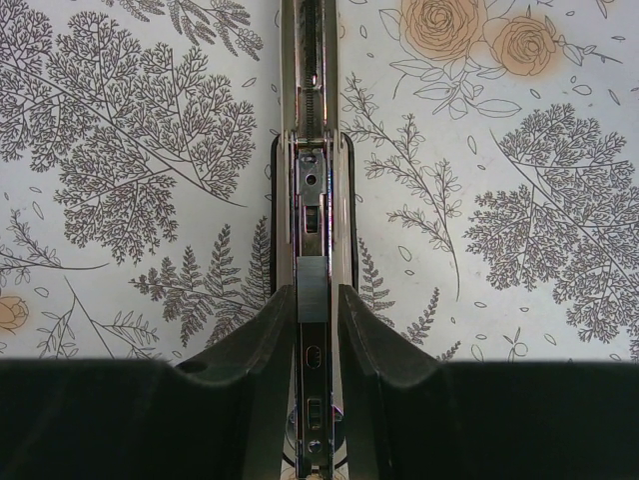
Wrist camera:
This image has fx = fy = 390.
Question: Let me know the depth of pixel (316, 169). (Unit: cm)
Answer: The depth is 14.9 centimeters.

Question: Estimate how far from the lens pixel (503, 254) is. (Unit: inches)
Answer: It's roughly 7.3 inches from the lens.

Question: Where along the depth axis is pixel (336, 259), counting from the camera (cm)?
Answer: I'd estimate 15.6 centimeters.

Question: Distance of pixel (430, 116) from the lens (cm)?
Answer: Depth: 18.1 centimeters.

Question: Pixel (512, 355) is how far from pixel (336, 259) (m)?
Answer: About 0.103 meters, straight-line.

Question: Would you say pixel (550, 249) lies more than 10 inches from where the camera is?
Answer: no

